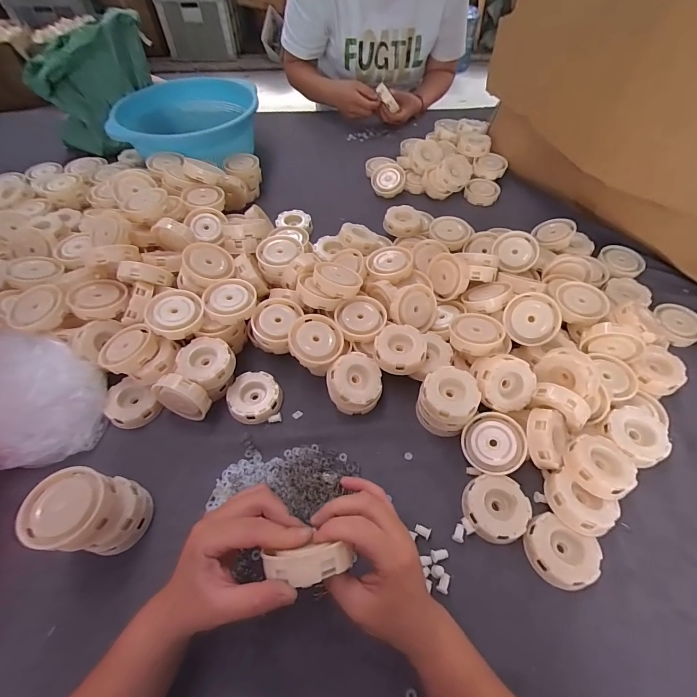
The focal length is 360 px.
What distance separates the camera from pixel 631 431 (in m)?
0.412

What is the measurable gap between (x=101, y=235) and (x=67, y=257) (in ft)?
0.272

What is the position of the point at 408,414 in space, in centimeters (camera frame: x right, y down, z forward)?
(7.6, 8.3, 45.6)

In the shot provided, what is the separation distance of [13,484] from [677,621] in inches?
27.20

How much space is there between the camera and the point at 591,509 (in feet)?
1.193

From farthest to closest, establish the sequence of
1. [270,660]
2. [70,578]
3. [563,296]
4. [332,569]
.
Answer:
1. [563,296]
2. [70,578]
3. [270,660]
4. [332,569]

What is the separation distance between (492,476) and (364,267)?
32.2 cm

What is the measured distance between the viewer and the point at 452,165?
2.297 ft

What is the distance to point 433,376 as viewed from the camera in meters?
0.425

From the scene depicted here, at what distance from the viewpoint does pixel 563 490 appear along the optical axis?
0.372m

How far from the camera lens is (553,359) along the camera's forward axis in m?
0.422

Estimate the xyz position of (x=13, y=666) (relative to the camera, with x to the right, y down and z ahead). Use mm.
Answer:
(-293, 278, 315)

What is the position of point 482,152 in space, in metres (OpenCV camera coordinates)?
(0.274, -0.399, 0.735)

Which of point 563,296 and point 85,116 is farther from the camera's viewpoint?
point 85,116

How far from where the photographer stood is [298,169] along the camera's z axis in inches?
33.50

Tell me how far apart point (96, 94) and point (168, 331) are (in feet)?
2.283

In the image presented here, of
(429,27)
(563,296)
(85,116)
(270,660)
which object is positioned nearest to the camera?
(270,660)

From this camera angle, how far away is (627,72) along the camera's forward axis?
45.4 cm

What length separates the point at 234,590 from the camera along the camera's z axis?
245mm

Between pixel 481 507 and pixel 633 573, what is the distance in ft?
0.510

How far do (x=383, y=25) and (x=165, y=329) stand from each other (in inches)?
35.49
